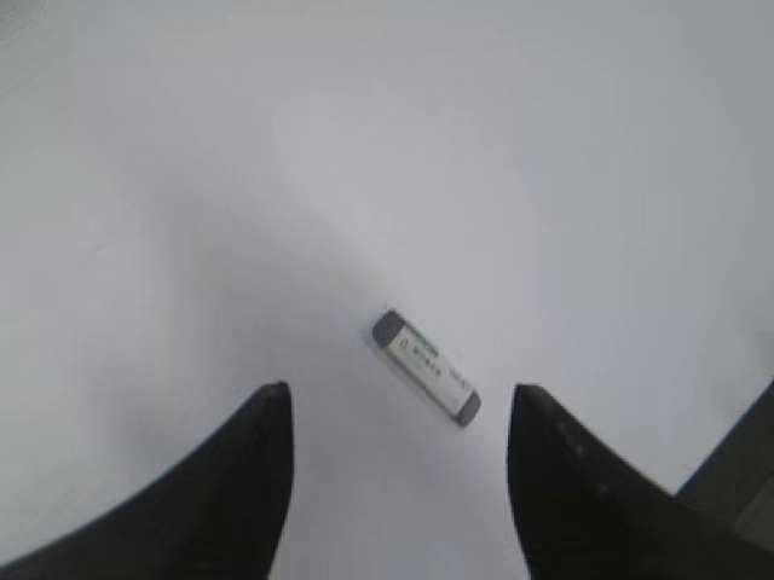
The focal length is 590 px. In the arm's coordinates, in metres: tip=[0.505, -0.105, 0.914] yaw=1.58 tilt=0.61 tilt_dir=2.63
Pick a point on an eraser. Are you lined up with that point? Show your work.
Eraser: pixel (425, 367)
Where the gripper would land if it went straight down: (282, 397)
Gap right in the image ≈ 0.062 m
Gap up in the image ≈ 0.013 m
Image right, in the arm's axes = (cos(yaw), sin(yaw)) = (cos(1.58), sin(1.58)) = (-0.009, 1.000)
Image up, in the arm's axes = (-sin(yaw), cos(yaw)) = (-1.000, -0.009)
Move = gap right × image right + gap up × image up = 0.062 × (-0.009, 1.000) + 0.013 × (-1.000, -0.009) = (-0.014, 0.062) m
Target = tip + move = (0.505, -0.105) + (-0.014, 0.062) = (0.491, -0.043) m
Distance to move = √((-0.014)² + 0.062²) = 0.064 m
Lined up (within 0.02 m)? 0.064 ≥ 0.02, so no
